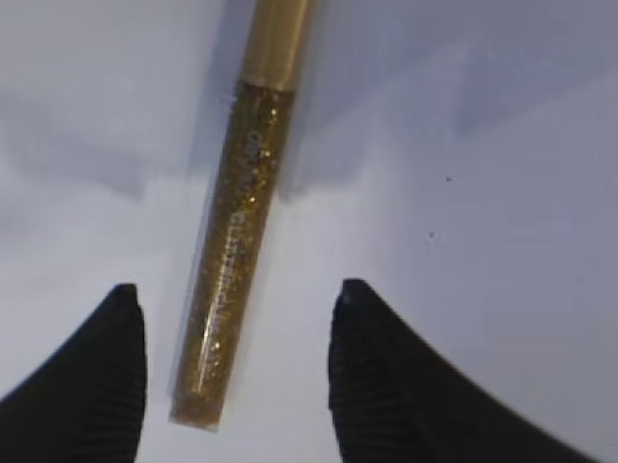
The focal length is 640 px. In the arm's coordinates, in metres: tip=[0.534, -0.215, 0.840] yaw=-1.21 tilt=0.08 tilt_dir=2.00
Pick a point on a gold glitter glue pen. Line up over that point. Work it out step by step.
Gold glitter glue pen: at (258, 123)
Going straight down, the gripper lands at: (242, 209)
Error right in the picture: about 0.004 m
Error up in the picture: about 0.021 m
Picture right, in the arm's axes = (cos(yaw), sin(yaw)) = (cos(-1.21), sin(-1.21)) = (0.353, -0.936)
Picture up, in the arm's axes = (-sin(yaw), cos(yaw)) = (0.936, 0.353)
Move = error right * picture right + error up * picture up = 0.004 * (0.353, -0.936) + 0.021 * (0.936, 0.353) = (0.021, 0.004) m
Goal = tip + move = (0.534, -0.215) + (0.021, 0.004) = (0.555, -0.211) m
Distance to move = sqrt(0.021^2 + 0.004^2) = 0.021 m
Lined up to begin with (within 0.02 m)? 0.021 >= 0.02, so no
